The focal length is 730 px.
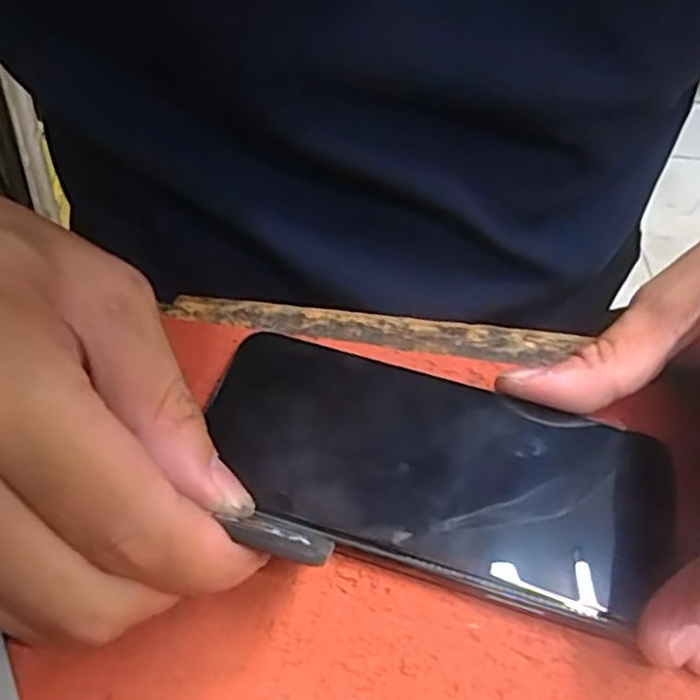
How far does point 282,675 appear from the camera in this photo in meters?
0.179

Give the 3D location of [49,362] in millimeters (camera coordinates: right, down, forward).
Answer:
(-59, 3, 138)

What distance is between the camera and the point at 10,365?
13.2cm

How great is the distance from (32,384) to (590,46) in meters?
0.214

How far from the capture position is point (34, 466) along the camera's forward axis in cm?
13.2

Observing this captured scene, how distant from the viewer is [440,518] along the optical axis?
8.30 inches

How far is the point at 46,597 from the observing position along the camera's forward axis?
0.141 m

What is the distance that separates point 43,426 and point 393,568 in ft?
0.360

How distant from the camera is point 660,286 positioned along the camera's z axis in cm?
24.9

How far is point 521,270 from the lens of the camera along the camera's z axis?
329mm

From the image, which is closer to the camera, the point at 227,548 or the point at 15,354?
the point at 15,354

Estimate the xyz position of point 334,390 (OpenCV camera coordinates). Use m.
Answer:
(-0.006, 0.014, 0.232)

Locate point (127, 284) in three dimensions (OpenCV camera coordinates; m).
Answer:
(-0.055, -0.016, 0.178)

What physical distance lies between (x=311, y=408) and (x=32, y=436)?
106 millimetres

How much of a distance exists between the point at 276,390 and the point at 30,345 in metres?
0.099

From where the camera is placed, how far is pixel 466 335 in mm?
275

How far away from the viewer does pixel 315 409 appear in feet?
0.740

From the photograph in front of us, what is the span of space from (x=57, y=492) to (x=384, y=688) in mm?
100

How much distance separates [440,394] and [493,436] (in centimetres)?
2.1
